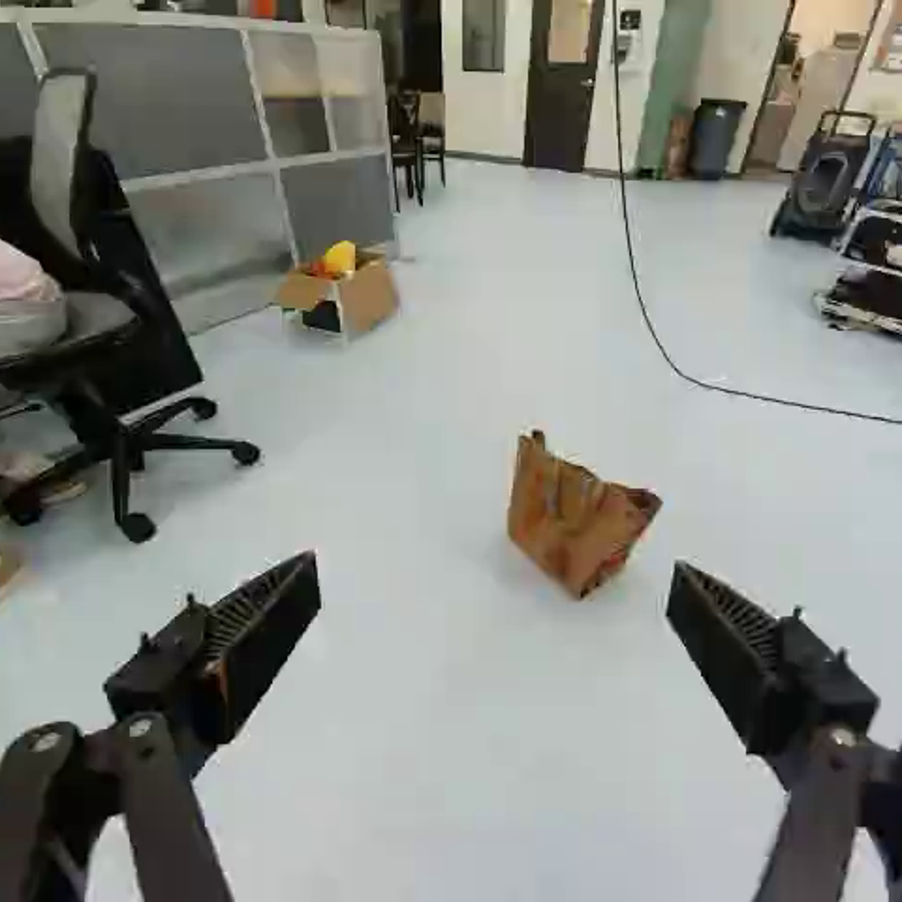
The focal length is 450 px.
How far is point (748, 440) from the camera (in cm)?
165.3
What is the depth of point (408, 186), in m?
4.812
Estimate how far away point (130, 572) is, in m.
1.149
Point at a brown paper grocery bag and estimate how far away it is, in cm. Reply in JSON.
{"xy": [577, 519], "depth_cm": 105.3}
